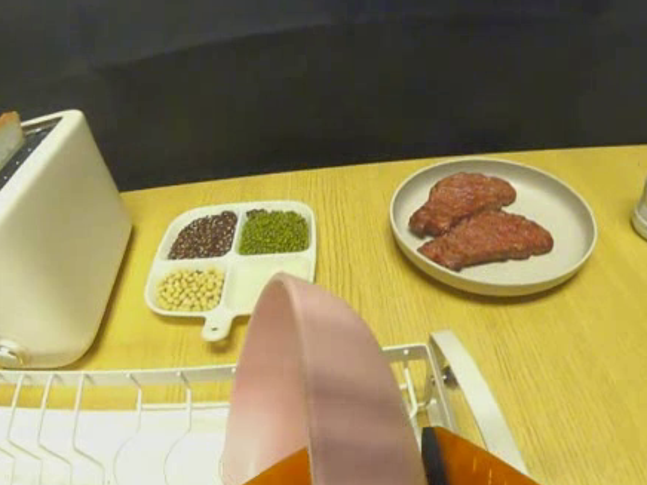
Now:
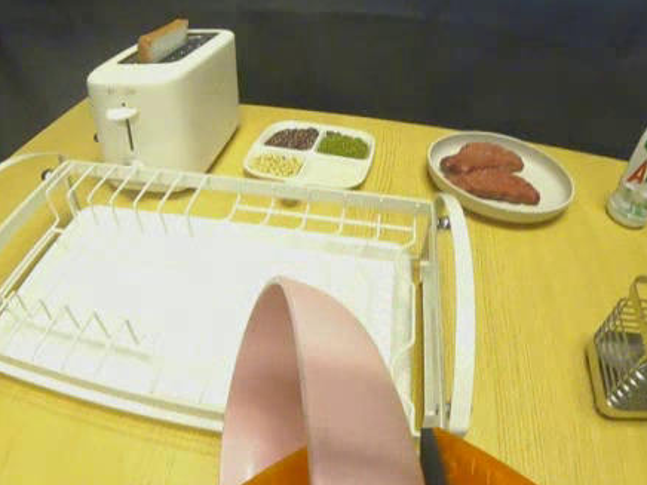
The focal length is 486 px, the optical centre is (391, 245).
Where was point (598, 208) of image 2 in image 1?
[624, 229]
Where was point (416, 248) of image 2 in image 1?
[429, 392]
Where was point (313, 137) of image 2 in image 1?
[231, 226]
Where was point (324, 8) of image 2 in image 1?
[201, 38]
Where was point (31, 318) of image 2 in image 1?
out of view
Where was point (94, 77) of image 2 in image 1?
out of view
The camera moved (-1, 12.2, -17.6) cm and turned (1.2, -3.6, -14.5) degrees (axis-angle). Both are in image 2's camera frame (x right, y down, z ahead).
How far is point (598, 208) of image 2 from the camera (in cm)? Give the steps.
Match in image 1: (624, 229)
Lens distortion: too large to triangulate
Depth ≈ 65.8 cm
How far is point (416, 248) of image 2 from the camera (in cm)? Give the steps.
Match in image 1: (429, 392)
Lens distortion: too large to triangulate
Depth ≈ 48.6 cm
